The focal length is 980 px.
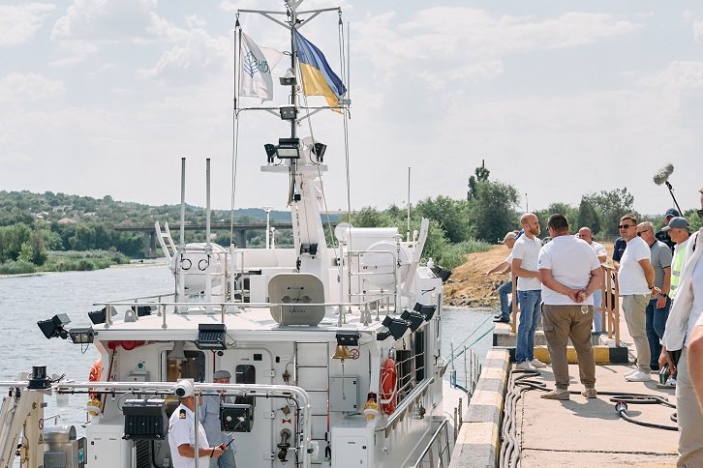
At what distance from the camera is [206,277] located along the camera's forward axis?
1303cm

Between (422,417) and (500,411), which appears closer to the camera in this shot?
(500,411)

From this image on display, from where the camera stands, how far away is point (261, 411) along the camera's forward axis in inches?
429

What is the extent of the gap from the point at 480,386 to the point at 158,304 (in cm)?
400

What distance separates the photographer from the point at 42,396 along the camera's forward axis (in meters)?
9.74

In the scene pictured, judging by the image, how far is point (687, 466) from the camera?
4752 mm

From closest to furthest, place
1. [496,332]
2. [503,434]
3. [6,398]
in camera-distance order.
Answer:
[503,434], [6,398], [496,332]

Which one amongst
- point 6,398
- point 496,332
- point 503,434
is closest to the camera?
point 503,434

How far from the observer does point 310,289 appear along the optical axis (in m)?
11.1

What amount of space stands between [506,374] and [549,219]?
222 cm

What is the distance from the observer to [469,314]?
53.0m

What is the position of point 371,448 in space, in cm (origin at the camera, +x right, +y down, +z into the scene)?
(21, 222, 1005)

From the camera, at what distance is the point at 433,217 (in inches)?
3032

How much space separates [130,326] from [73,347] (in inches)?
1270

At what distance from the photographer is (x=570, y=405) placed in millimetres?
8802

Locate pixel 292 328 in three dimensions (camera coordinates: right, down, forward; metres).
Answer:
(-0.62, 1.01, 10.46)

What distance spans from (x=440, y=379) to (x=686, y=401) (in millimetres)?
11556

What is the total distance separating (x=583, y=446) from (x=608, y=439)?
301mm

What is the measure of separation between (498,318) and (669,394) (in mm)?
6350

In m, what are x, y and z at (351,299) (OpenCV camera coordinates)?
(0.01, 0.93, 13.74)

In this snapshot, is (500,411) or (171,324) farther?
(171,324)

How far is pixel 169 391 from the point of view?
26.3 ft
